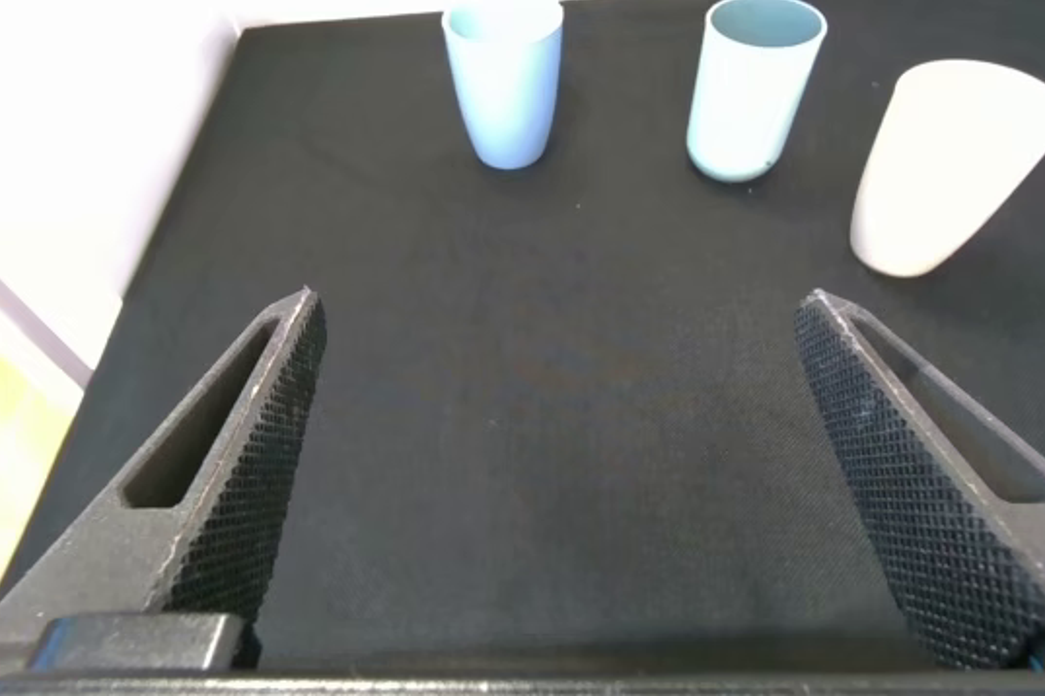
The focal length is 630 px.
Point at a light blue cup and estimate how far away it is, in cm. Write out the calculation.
Pixel: (504, 82)
Opposite edges: (454, 83), (557, 83)
Size in the image = 557 - 454 = 103 px
True size ≈ 7.1 cm
Distance from the camera = focal length * true size / size in the image = 630 * 7.1 / 103 = 43.4 cm
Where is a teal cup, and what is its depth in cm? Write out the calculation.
Pixel: (756, 84)
Opposite edges: (699, 68), (799, 105)
Size in the image = sqrt((799 - 699)^2 + (105 - 68)^2) = 107 px
True size ≈ 6.7 cm
Distance from the camera = focal length * true size / size in the image = 630 * 6.7 / 107 = 39.4 cm
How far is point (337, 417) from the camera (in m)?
0.37
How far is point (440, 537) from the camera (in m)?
0.31
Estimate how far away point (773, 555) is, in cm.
28.9
